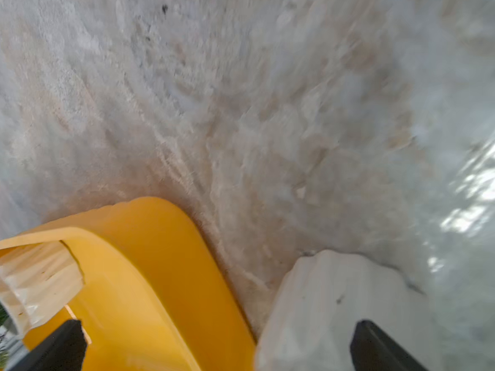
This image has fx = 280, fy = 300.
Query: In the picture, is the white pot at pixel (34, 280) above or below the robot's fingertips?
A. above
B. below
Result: A.
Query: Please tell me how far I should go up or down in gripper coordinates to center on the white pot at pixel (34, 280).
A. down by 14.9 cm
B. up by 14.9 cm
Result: A.
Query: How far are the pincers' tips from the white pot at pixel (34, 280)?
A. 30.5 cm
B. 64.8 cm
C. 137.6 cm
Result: A.
